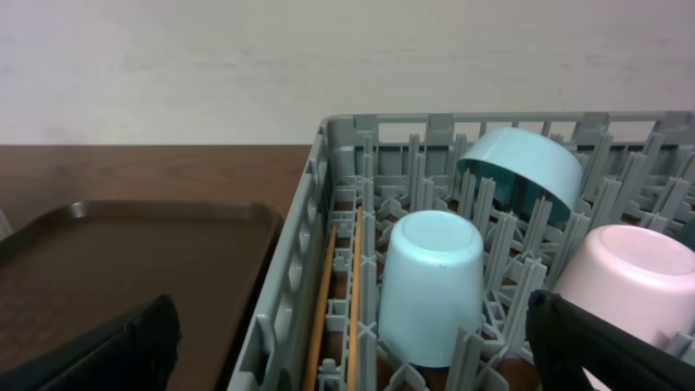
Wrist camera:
Estimate the camera's range to the chopsticks. Use meters.
=> 0.288
What is the longest measurement of the light-blue cup (meters)?
=> 0.103
open gripper how much for the light-blue cup (meters)?
=> 0.062
Measure the straight-line distance from the light-blue cup at column 431, row 284 to the chopsticks at column 324, row 304. Use meters.
=> 0.113
